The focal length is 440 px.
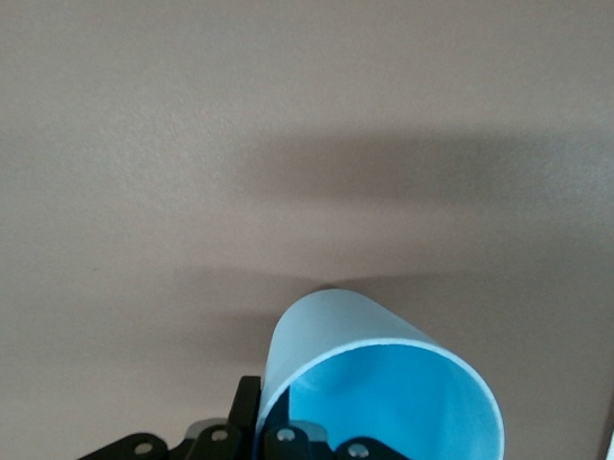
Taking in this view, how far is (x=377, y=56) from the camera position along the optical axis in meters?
0.198

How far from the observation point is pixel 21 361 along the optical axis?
0.733 ft

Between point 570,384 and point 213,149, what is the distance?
21.1 centimetres

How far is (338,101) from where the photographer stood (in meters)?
0.201

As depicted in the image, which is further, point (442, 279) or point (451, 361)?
point (442, 279)

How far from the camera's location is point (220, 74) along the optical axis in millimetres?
200

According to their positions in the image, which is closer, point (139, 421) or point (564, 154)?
point (564, 154)

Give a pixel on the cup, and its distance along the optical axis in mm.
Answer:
(377, 393), 209 mm

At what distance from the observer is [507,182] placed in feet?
0.671

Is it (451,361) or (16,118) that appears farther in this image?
(16,118)

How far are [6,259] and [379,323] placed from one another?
0.627ft

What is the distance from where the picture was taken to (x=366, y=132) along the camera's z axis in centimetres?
20.3

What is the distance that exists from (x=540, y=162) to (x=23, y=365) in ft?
0.919

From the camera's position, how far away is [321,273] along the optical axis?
21.3cm

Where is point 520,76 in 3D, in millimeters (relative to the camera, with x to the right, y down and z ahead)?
(94, -68, 198)

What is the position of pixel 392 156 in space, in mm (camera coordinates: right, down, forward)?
(39, -34, 204)

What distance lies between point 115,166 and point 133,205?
0.80 inches

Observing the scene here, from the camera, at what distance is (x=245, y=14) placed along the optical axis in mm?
196
